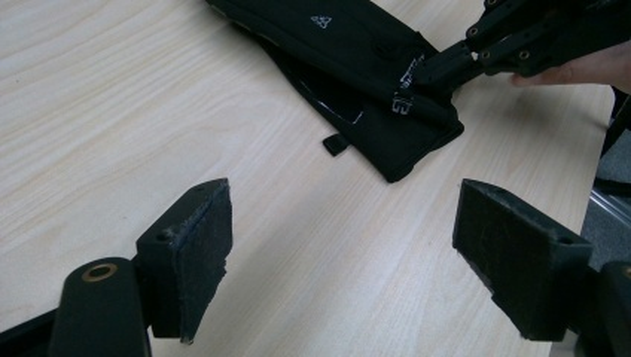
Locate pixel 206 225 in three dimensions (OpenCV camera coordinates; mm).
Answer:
(-27, 11, 79)

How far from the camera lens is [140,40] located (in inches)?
8.71

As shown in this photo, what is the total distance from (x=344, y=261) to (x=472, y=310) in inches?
3.30

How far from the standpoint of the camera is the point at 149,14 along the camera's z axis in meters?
0.23

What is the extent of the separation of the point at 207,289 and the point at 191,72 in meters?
0.18

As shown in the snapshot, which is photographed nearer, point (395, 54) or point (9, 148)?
point (9, 148)

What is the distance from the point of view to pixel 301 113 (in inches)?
8.91

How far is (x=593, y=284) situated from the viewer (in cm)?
6.5

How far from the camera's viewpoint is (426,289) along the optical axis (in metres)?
0.19

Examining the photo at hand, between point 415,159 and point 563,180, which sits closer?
point 415,159

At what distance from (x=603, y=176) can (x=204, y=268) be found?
156.8 centimetres

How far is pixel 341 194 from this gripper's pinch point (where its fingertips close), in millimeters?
93

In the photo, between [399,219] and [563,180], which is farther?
[563,180]

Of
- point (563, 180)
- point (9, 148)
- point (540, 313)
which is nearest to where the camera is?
point (540, 313)

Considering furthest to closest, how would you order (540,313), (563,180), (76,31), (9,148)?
(563,180), (76,31), (9,148), (540,313)

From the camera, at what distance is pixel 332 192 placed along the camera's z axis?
20.5 centimetres

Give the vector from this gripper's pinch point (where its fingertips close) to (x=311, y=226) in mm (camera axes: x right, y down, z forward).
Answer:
(-12, 21, 79)

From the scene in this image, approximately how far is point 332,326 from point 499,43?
0.649 feet

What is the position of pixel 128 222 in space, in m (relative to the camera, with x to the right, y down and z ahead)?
(-0.099, 0.023, 0.170)

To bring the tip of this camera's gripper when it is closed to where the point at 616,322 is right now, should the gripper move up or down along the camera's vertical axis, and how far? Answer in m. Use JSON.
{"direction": "down", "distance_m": 0.017}

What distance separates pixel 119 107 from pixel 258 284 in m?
0.14

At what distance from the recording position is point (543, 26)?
7.30 inches

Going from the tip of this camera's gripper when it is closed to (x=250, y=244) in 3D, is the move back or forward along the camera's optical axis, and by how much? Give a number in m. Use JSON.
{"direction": "forward", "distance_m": 0.066}

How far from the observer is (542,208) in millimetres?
240

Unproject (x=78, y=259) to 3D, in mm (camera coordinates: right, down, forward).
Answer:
(-117, 40, 158)

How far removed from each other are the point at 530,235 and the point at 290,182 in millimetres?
146

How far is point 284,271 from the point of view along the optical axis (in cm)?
17.8
